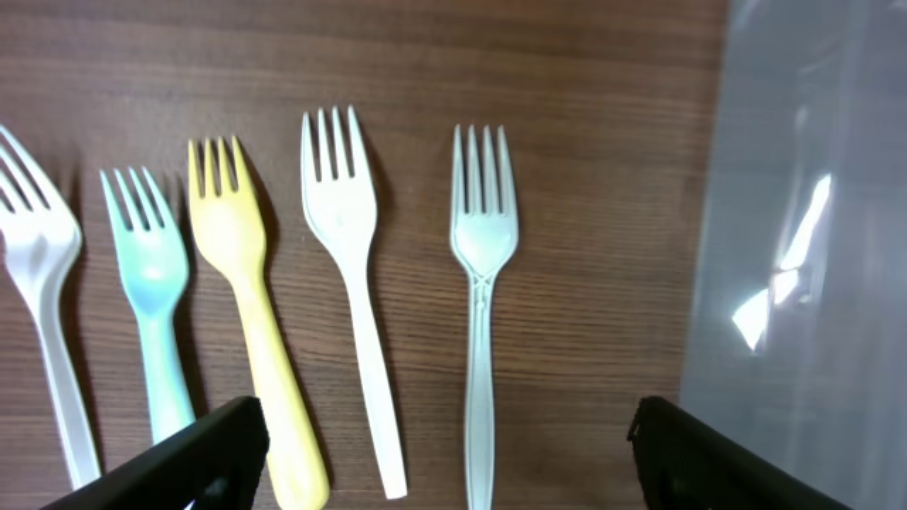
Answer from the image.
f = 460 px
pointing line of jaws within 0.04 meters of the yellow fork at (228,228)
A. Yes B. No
B.
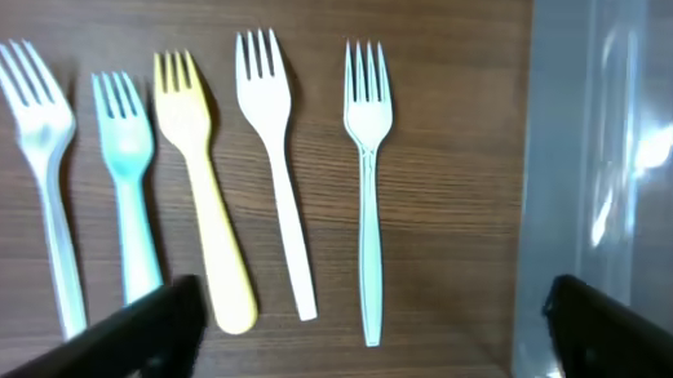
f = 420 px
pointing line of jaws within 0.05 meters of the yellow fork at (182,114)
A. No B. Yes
A.
